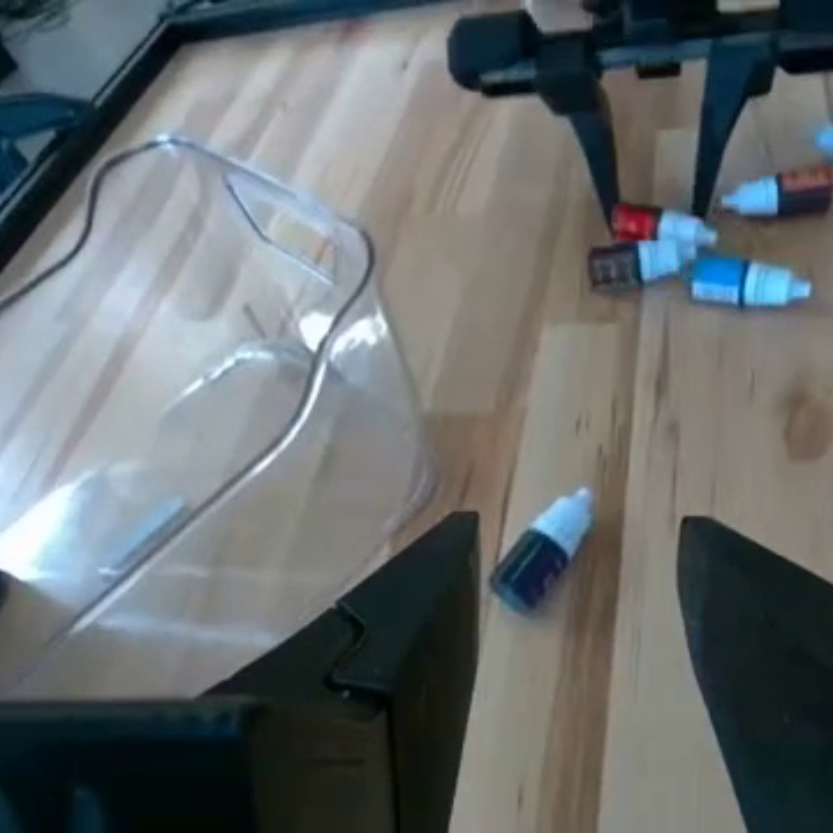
How far must the jaws travel forward to reach the level of the white cap at (561, 521)? Tell me briefly.
Looks like 13.6 centimetres.
